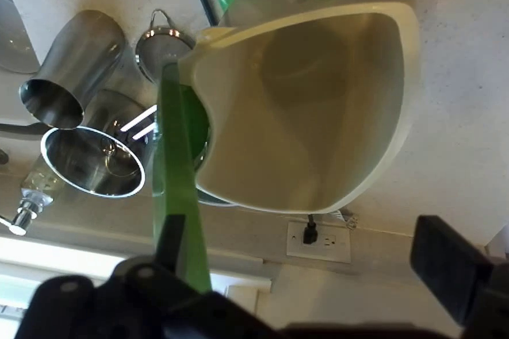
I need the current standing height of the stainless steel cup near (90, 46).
The stainless steel cup near (90, 46) stands 156mm high.
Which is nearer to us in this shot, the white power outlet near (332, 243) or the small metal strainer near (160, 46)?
From the camera's viewpoint, the closer of the white power outlet near (332, 243) and the small metal strainer near (160, 46) is the small metal strainer.
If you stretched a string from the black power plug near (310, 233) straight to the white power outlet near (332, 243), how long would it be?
Straight-line distance, the black power plug near (310, 233) to the white power outlet near (332, 243): 49mm.
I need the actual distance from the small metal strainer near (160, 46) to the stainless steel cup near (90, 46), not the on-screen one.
distance from the small metal strainer near (160, 46) to the stainless steel cup near (90, 46) is roughly 97mm
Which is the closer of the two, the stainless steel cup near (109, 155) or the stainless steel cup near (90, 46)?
In the comparison between the stainless steel cup near (109, 155) and the stainless steel cup near (90, 46), the closer to the camera is the stainless steel cup near (90, 46).
